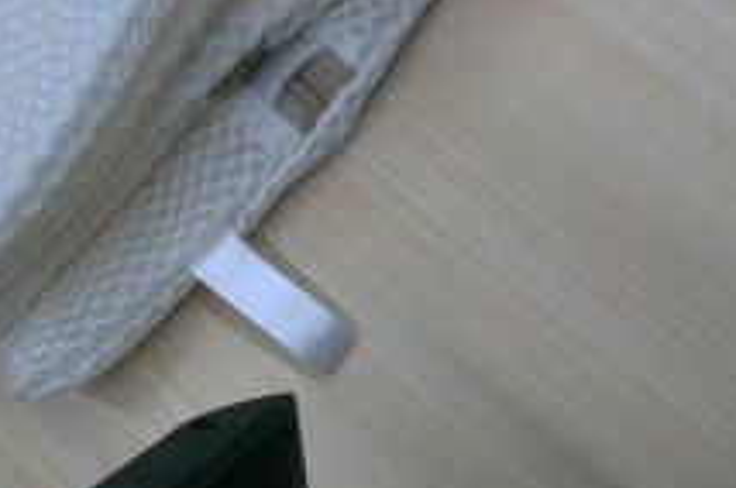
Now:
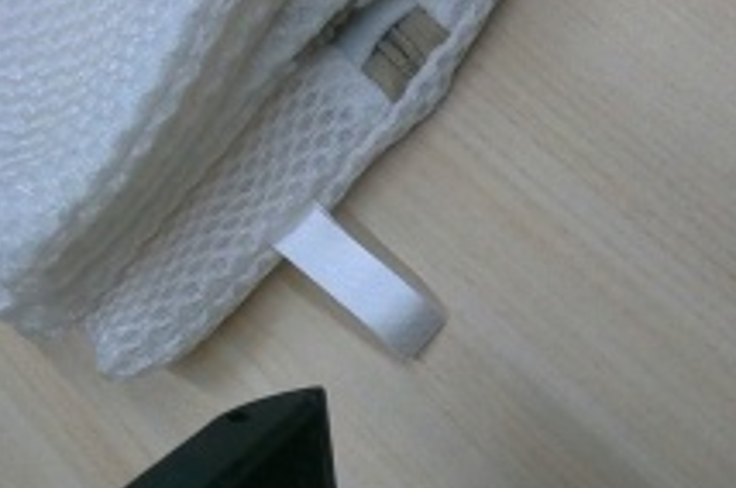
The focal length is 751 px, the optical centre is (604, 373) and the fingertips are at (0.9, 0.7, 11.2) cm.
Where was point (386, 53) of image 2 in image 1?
[296, 90]
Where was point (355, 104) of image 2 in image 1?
[267, 138]
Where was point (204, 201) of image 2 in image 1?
[120, 228]
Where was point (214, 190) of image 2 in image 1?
[130, 218]
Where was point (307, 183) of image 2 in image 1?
[222, 211]
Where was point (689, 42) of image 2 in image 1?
[578, 82]
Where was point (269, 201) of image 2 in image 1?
[184, 227]
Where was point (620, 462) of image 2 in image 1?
[523, 464]
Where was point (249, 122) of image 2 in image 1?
[164, 153]
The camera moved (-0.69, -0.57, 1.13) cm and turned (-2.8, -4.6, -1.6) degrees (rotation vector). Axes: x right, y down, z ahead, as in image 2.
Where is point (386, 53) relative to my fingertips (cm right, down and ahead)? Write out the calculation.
Same point in image 1: (296, 90)
Lens distortion: small
Corrected for the turn = (296, 90) rotated by (2.8, 4.6, 1.6) degrees = (367, 48)
Disparity in x = 367 - 386 = -19 px
Pixels from centre = 367 - 604 = -237 px
Depth = (focal length * move right - pixels from centre * move ahead) / disparity = (751 * (-0.69) - (-237) * 1.13) / (-19) = (-518.19 - (-267.81)) / (-19) = -250.38 / (-19) = 13.2 cm
Right of the camera = (x - centre x) * depth / focal length = (386 - 604) * 13.2 / 751 = -3.8 cm
Down from the camera = (y - centre y) * depth / focal length = (53 - 373) * 13.2 / 751 = -5.6 cm
From the fingertips = (right, down, depth) - fingertips = (-3.8, -5.6, 13.2) - (0.9, 0.7, 11.2) = (-4.7, -6.3, 2.0) cm
If I closed now, would that point be between the fingertips? no
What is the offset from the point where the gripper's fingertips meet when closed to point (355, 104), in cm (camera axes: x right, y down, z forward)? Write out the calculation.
Same point in image 1: (267, 138)
Lens distortion: small
Corrected for the turn = (267, 138) rotated by (2.8, 4.6, 1.6) degrees = (339, 97)
Disparity in x = 339 - 355 = -16 px
Pixels from centre = 339 - 604 = -265 px
Depth = (focal length * move right - pixels from centre * move ahead) / disparity = (751 * (-0.69) - (-265) * 1.13) / (-16) = (-518.19 - (-299.45)) / (-16) = -218.74 / (-16) = 13.7 cm
Right of the camera = (x - centre x) * depth / focal length = (355 - 604) * 13.7 / 751 = -4.5 cm
Down from the camera = (y - centre y) * depth / focal length = (104 - 373) * 13.7 / 751 = -4.9 cm
From the fingertips = (right, down, depth) - fingertips = (-4.5, -4.9, 13.7) - (0.9, 0.7, 11.2) = (-5.4, -5.6, 2.5) cm
If I closed now, would that point be between the fingertips? no
